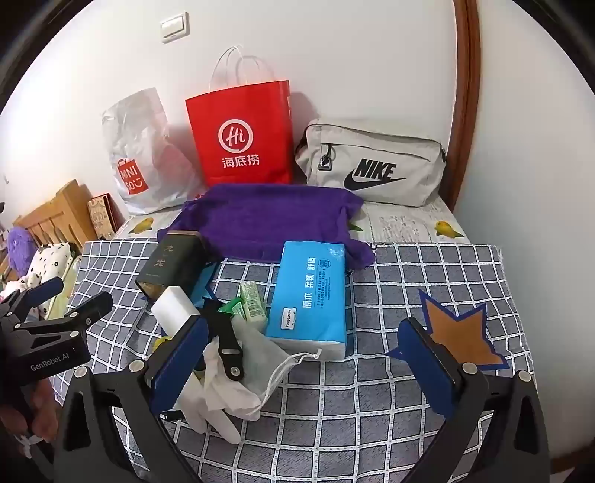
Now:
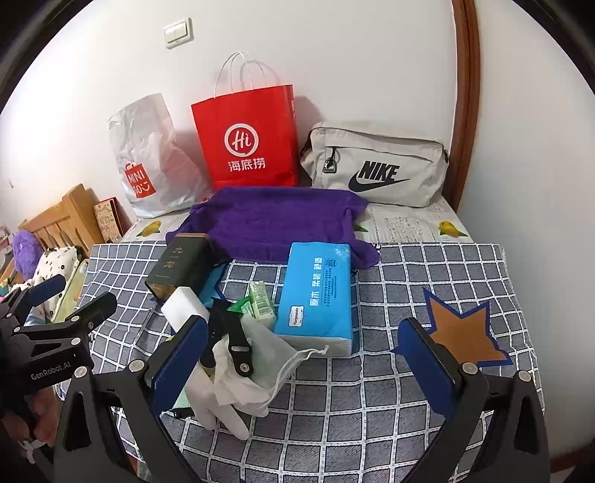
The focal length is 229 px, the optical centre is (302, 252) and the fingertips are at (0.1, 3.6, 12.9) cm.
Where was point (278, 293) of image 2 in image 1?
[271, 294]
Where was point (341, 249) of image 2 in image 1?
[335, 248]
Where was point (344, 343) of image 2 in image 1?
[338, 347]
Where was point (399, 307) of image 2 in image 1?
[394, 309]
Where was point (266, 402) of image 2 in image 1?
[257, 407]
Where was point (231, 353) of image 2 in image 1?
[221, 356]
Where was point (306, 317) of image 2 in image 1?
[299, 319]
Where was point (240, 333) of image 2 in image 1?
[231, 335]
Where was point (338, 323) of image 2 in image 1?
[332, 325]
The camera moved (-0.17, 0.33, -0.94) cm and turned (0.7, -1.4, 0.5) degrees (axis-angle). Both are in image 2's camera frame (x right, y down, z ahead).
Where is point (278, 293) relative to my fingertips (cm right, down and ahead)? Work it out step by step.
Same point in image 1: (271, 294)
Lens distortion: small
Corrected for the turn = (271, 294) rotated by (-0.7, 1.4, -0.5) degrees = (277, 297)
Disparity in y = 297 - 293 = 4 px, too small to triangulate
Depth by eye ≈ 35.0 cm
Right of the camera = (x - centre x) × depth / focal length = (278 - 302) × 35.0 / 229 = -3.7 cm
Down from the camera = (y - centre y) × depth / focal length = (293 - 252) × 35.0 / 229 = 6.3 cm
From the fingertips = (right, down, depth) - fingertips = (-3.7, 6.3, 35.0) - (0.1, 3.6, 12.9) = (-3.8, 2.7, 22.1) cm
If I closed now, would that point be between the fingertips? no
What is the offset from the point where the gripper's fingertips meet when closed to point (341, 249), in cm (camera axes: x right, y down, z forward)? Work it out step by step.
Same point in image 1: (335, 248)
Lens distortion: small
Corrected for the turn = (335, 248) rotated by (-0.7, 1.4, -0.5) degrees = (341, 250)
Disparity in y = 250 - 249 = 1 px, too small to triangulate
Depth by eye ≈ 32.7 cm
Right of the camera = (x - centre x) × depth / focal length = (341 - 302) × 32.7 / 229 = 5.6 cm
Down from the camera = (y - centre y) × depth / focal length = (249 - 252) × 32.7 / 229 = -0.4 cm
From the fingertips = (right, down, depth) - fingertips = (5.6, -0.4, 32.7) - (0.1, 3.6, 12.9) = (5.5, -4.0, 19.8) cm
If I closed now, would that point be between the fingertips? no
